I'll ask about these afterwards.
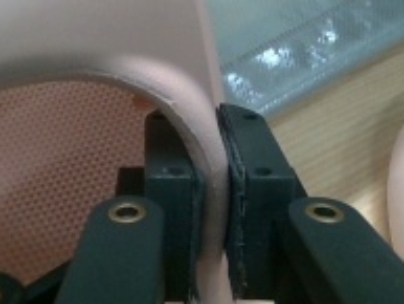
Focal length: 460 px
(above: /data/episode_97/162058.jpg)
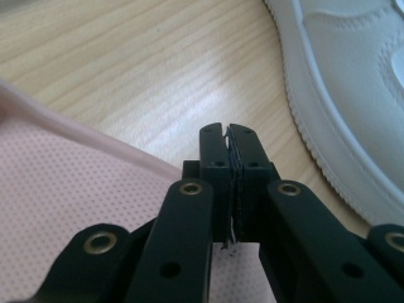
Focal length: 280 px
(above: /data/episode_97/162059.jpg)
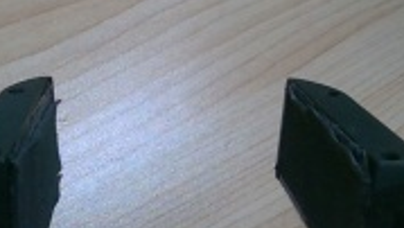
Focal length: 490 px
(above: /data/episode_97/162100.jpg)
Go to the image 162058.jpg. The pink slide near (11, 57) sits 8.7 centimeters from the camera.
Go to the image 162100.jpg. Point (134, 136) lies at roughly 15.4 centimeters from the camera.
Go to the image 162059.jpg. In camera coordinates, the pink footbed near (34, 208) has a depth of 9.9 centimeters.
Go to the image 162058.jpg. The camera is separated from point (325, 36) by 19.5 centimeters.
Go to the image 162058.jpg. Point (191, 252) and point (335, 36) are 14.0 centimeters apart.
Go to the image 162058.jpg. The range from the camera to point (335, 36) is 19.5 centimeters.
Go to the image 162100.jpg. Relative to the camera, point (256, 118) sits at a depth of 17.6 centimeters.
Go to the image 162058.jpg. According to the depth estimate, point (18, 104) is 15.6 centimeters from the camera.
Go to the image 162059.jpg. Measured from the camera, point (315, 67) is 13.7 centimeters away.
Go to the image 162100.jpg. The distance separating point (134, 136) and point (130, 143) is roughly 0.3 centimeters.
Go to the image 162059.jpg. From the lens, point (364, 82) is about 11.6 centimeters away.
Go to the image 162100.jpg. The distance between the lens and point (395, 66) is 21.8 centimeters.
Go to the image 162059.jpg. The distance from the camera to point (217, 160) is 8.5 centimeters.
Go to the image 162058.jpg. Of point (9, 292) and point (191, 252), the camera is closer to point (9, 292).
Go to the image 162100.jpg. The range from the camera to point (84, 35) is 16.7 centimeters.
